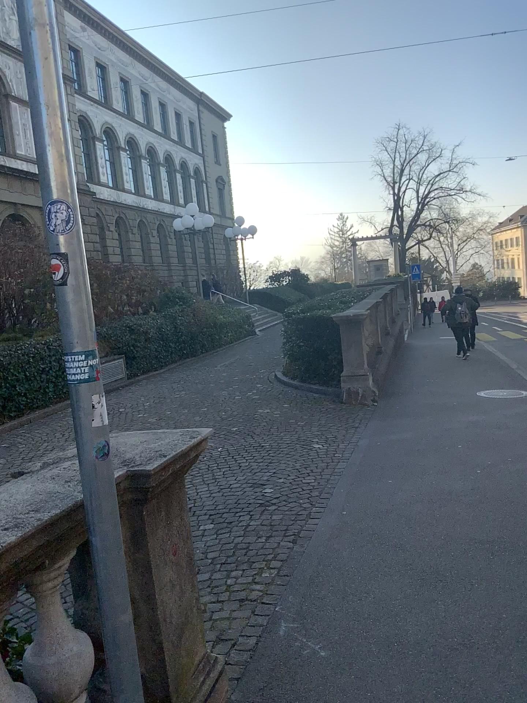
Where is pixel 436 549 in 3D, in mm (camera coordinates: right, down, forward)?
(1049, 1237, 3514)

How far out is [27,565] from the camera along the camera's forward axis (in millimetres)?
1479

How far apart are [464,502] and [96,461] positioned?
351 cm

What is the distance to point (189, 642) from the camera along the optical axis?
2111 mm

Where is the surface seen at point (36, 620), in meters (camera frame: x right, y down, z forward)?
(-0.65, 0.80, 1.68)

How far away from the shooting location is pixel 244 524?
422 cm

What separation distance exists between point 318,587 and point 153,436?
63.0 inches

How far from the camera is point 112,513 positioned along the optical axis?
1398 mm

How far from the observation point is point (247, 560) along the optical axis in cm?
361

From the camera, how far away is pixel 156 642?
6.55ft

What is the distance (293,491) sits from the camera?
4793mm

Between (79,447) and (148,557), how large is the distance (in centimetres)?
76

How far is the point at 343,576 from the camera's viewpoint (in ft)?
10.6

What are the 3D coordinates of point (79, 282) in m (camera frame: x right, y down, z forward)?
(-0.42, -0.14, 1.34)

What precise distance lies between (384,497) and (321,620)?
1750 mm

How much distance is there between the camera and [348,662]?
8.09 ft
